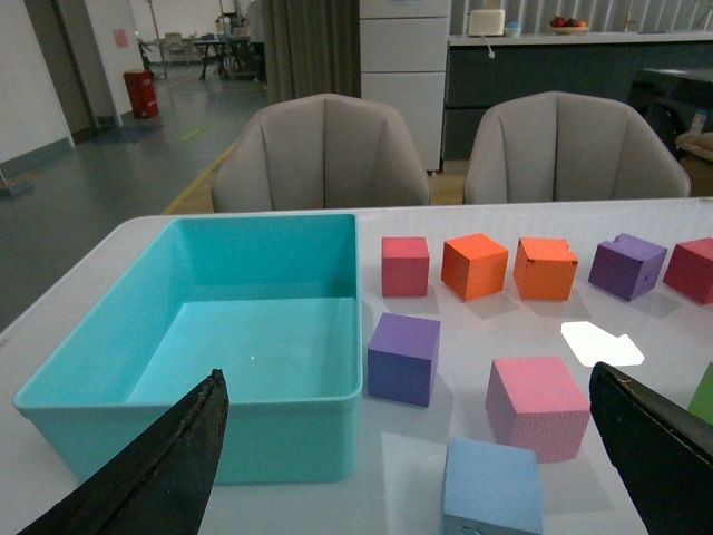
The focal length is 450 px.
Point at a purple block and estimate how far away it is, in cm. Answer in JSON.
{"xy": [401, 357], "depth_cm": 39.1}
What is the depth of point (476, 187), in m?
0.952
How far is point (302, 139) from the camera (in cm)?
101.8
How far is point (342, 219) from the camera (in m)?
0.562
